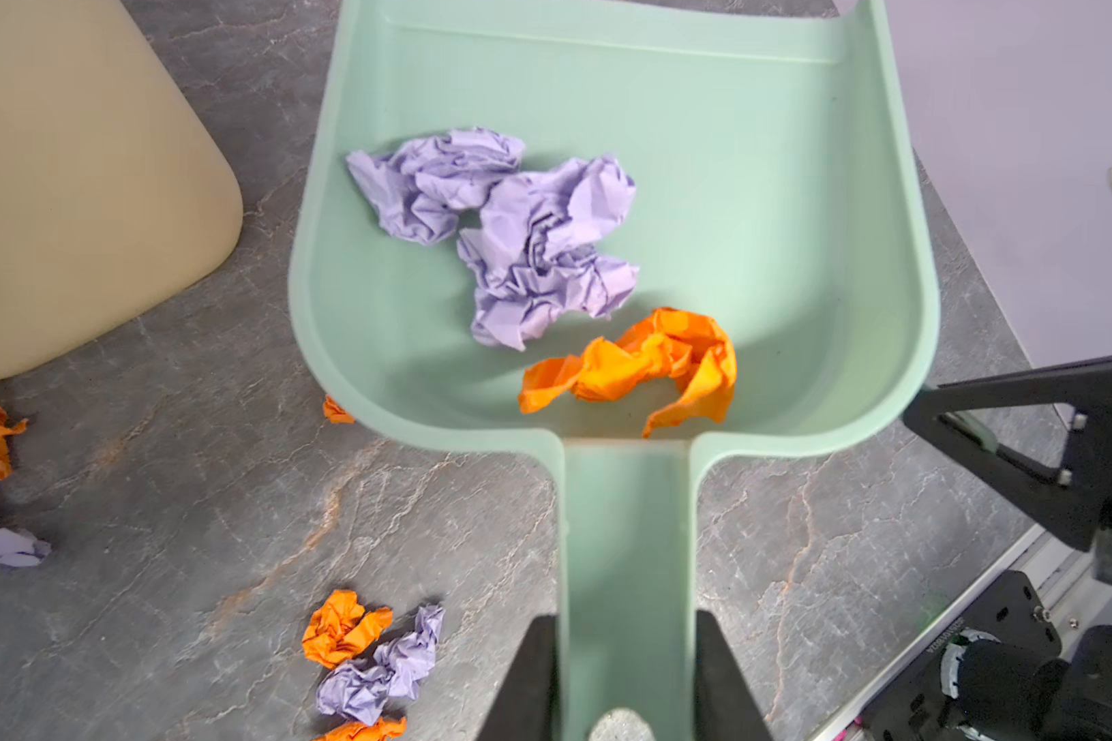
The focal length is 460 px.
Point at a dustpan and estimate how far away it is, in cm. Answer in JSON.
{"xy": [746, 114], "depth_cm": 13.7}
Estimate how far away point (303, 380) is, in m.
0.28
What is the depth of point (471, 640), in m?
0.28
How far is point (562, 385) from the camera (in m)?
0.12
